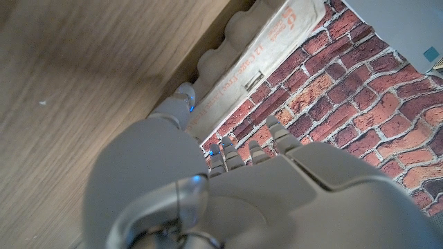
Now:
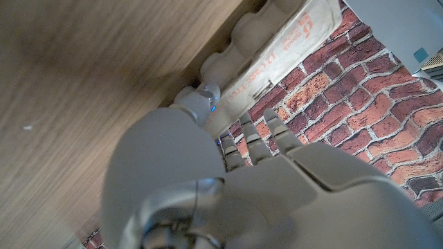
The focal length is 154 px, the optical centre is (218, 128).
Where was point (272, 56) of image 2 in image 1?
[260, 47]
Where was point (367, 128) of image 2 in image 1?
[375, 128]
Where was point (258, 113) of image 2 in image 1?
[262, 116]
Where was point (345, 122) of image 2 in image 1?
[351, 122]
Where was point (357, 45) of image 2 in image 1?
[359, 45]
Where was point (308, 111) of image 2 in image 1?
[312, 112]
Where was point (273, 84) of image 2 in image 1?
[264, 74]
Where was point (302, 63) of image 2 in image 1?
[303, 64]
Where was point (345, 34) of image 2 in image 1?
[347, 35]
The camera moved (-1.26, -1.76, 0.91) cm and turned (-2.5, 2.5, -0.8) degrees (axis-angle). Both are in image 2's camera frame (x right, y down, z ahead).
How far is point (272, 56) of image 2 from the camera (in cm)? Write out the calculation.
Match in image 1: (260, 47)
Lens distortion: small, but non-square pixels can throw off triangulation
Depth by eye ≈ 13.1 cm
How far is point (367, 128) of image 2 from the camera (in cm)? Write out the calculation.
Match in image 1: (375, 128)
Lens distortion: small
Without the rotation = (375, 128) rotated by (2.5, -2.5, 0.8) degrees = (362, 123)
Parallax in x = 362 - 367 = -5 px, too small to triangulate
Depth by eye ≈ 61.3 cm
